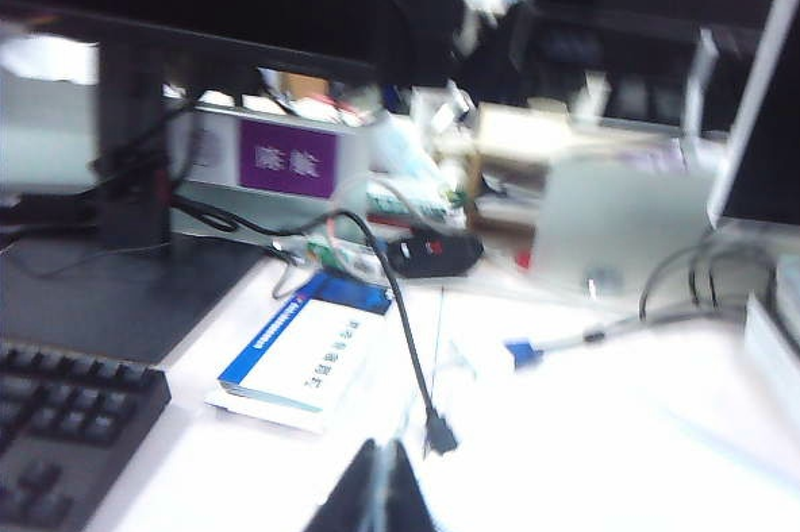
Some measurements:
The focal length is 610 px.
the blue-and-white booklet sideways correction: Left by 4.4 inches
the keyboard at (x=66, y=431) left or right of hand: Left
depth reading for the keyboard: 15.8 inches
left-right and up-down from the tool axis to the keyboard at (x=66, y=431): Left by 9.4 inches, down by 9.4 inches
